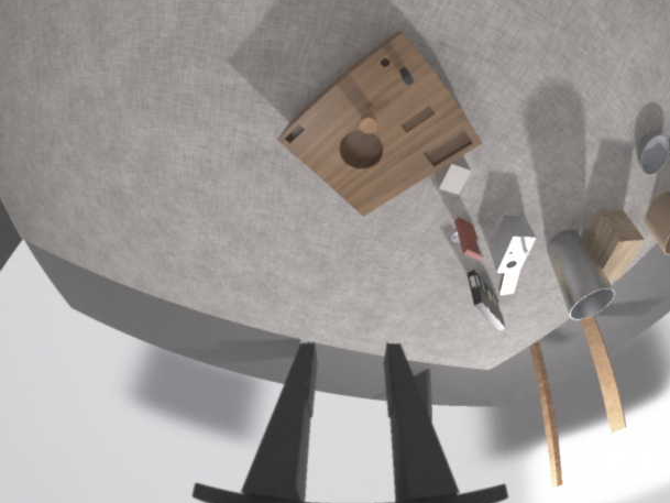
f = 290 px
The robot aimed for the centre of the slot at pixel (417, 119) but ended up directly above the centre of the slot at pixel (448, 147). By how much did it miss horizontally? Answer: 49 mm
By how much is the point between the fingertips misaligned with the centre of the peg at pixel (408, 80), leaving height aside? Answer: 78 mm
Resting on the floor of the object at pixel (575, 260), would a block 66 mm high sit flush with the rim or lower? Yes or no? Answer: Yes
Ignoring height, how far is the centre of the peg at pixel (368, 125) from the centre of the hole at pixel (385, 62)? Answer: 59 mm
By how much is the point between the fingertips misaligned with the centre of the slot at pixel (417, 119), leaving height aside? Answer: 57 mm
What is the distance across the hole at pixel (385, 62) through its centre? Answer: 9 mm
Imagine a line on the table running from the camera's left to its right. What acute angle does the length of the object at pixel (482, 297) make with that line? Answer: 43 deg
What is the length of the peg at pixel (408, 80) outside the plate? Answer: 42 mm
